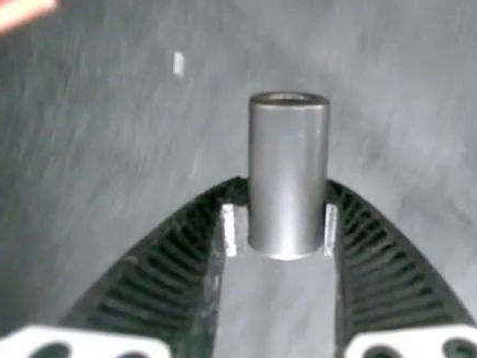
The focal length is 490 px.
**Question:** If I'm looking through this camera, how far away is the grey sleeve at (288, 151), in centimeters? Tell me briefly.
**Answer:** The grey sleeve at (288, 151) appears at a camera distance of 12 cm.

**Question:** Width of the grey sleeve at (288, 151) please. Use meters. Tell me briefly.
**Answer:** A grasp on the grey sleeve at (288, 151) requires a jaw opening of about 0.02 m.

